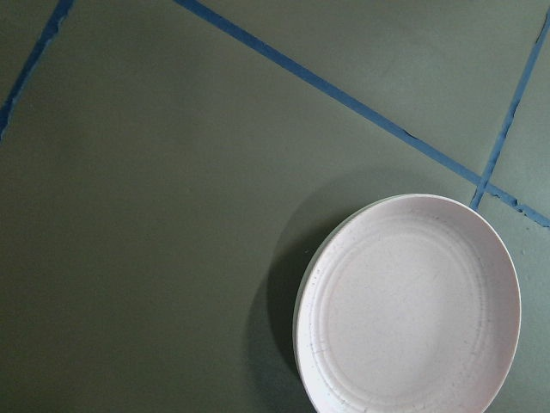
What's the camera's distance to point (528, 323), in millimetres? 433 mm
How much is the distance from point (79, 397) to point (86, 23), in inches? 11.4 in
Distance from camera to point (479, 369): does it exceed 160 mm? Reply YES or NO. YES
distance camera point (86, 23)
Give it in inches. 12.0 in
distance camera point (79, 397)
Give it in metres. 0.310 m
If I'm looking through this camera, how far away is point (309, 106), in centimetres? 35.3 cm
